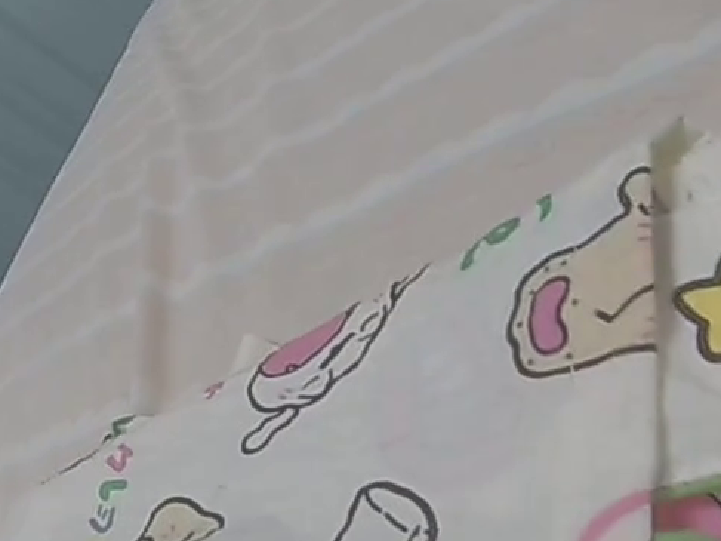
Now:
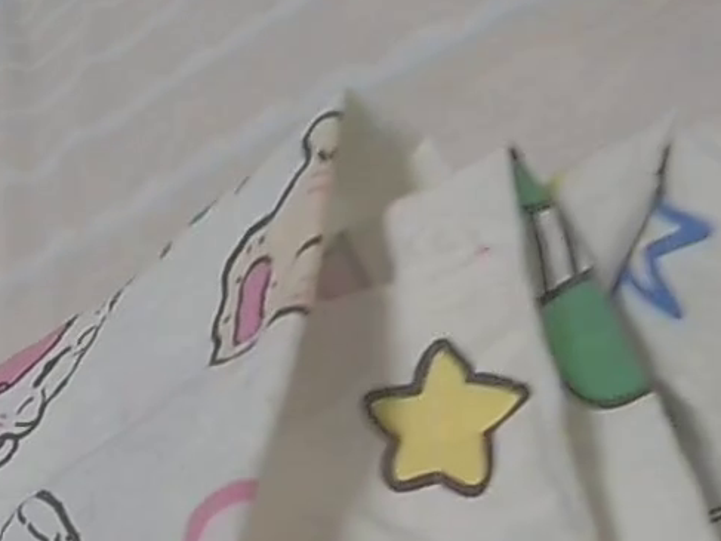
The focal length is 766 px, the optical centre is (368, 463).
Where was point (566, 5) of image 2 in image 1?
out of view
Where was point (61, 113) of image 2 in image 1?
[251, 126]
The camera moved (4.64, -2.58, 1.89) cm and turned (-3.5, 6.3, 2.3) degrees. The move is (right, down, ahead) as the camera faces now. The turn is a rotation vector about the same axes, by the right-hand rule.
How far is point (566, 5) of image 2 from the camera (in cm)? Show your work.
In image 1: out of view, so can't triangulate
Estimated depth ~ 17.4 cm
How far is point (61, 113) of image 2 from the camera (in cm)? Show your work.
In image 1: (251, 126)
Lens distortion: too large to triangulate
Estimated depth ~ 38.1 cm
